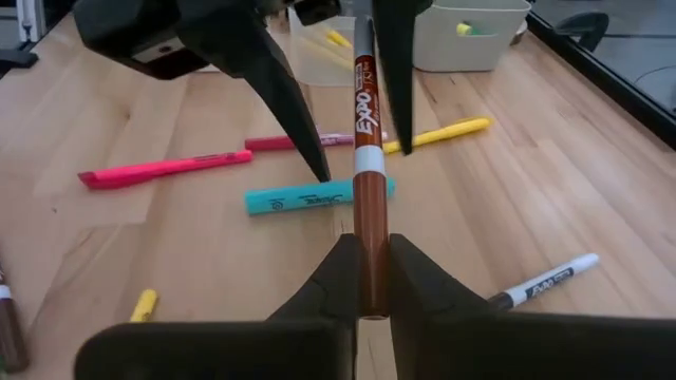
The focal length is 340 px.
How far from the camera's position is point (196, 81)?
0.391 metres

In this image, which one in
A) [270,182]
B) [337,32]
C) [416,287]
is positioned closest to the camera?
[416,287]

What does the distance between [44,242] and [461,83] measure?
1.455 feet

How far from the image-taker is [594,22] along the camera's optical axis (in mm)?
518

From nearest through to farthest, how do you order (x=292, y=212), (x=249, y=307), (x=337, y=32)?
1. (x=249, y=307)
2. (x=292, y=212)
3. (x=337, y=32)

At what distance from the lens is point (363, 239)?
4.23 inches

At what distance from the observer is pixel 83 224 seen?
0.250 metres

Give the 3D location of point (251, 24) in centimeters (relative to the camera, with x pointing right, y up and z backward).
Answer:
(-3.2, 6.4, -13.1)

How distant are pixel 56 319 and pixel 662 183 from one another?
50.7 cm

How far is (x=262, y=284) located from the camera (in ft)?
0.750

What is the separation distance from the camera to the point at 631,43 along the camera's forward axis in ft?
8.794

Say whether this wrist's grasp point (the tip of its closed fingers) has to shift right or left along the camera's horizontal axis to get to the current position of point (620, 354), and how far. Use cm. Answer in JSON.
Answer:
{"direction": "right", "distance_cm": 2.0}

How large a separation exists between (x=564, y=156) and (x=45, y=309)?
1.459 feet

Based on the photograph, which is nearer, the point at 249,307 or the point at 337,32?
the point at 249,307

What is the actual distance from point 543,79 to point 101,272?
532 mm

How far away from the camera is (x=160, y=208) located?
0.868ft

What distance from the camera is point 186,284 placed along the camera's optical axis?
0.225m

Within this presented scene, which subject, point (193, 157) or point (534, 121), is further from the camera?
point (534, 121)

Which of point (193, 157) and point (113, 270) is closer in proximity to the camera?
point (113, 270)

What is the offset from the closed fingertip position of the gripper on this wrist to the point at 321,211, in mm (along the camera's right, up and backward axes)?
(-21, 3, -165)

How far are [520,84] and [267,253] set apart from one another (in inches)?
15.43

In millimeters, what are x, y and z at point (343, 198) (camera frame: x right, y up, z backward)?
(7, -5, -276)

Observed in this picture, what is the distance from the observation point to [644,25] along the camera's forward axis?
297.1cm

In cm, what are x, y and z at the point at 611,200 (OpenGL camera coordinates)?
(25.0, -0.7, -30.8)

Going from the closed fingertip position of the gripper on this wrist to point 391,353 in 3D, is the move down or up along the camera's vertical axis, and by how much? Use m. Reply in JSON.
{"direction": "down", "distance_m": 0.078}

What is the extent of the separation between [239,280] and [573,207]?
28.4cm

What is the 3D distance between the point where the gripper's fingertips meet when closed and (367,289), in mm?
16
